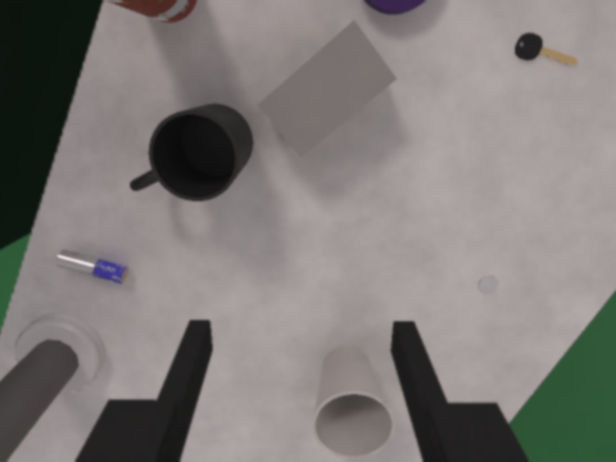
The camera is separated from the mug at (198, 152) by 42 centimeters.
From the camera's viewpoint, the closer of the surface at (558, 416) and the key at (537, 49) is the key at (537, 49).
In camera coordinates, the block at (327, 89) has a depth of 35 centimeters.
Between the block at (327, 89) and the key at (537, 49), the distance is 19 centimeters.
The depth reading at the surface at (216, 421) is 52 centimeters.
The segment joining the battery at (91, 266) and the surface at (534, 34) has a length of 45 centimeters.
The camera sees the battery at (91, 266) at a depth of 44 centimeters.
